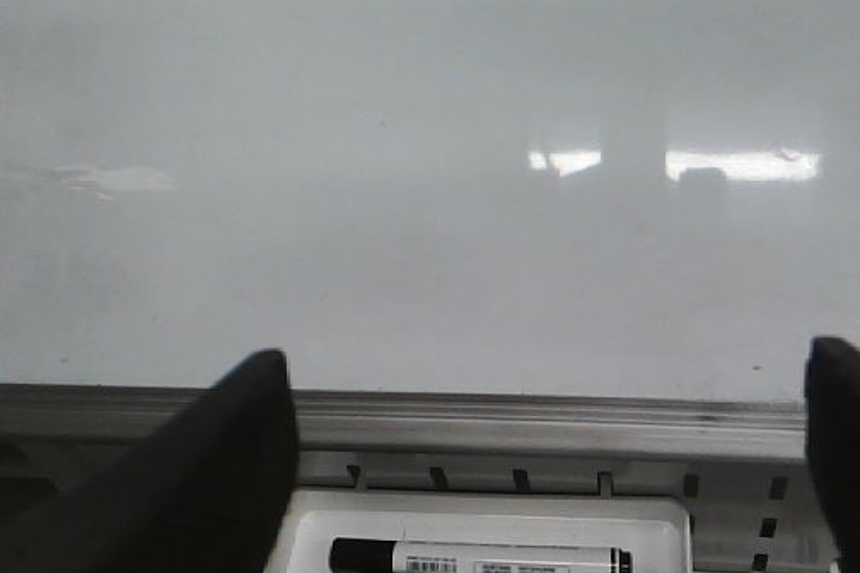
Along the gripper frame's vertical axis, how far is the black marker @ (377, 558) from where the gripper points? Reply in plain English.
241 millimetres down in the wrist view.
Tell me whether the black marker @ (377, 558) sits left of the fingers. Reply YES or NO.
YES
Along the approach direction, how far must the gripper still advance to reach the black marker @ (377, 558)? Reply in plain English.
Approx. 213 millimetres.
